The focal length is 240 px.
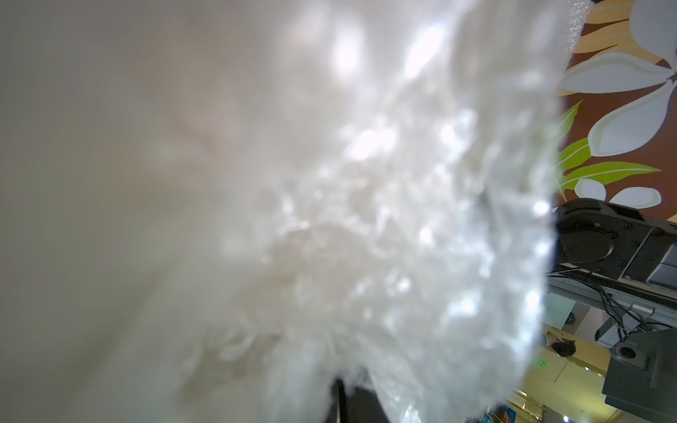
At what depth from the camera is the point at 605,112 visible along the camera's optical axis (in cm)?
41.4

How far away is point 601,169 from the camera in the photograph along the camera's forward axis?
0.453m

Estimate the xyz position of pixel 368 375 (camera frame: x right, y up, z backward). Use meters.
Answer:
(0.009, -0.046, -0.070)

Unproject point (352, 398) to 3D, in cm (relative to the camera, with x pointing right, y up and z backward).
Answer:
(0.4, -4.7, -6.3)

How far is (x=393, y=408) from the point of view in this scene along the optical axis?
91 millimetres

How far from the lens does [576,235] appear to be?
268 mm

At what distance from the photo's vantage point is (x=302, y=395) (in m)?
0.063

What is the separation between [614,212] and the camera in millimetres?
253

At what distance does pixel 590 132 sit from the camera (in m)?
0.438

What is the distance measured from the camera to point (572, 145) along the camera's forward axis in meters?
0.462

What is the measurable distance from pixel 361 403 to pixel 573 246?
34.1 centimetres

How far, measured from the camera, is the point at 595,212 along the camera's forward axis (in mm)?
258

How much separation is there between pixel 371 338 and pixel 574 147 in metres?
0.601

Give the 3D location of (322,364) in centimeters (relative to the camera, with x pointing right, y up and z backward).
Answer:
(-0.5, -4.6, -7.4)
